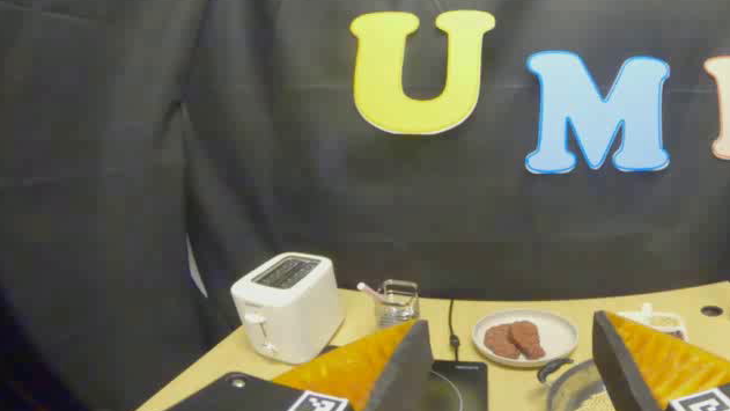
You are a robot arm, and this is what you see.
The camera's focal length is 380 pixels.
- camera range to the point at 584,286 (centimeters): 79.9
- the point at 675,247 vs the point at 245,93 farther: point at 245,93
- the point at 729,122 depth (centimeters): 56.3
- depth of the point at 631,27 (centimeters): 61.1
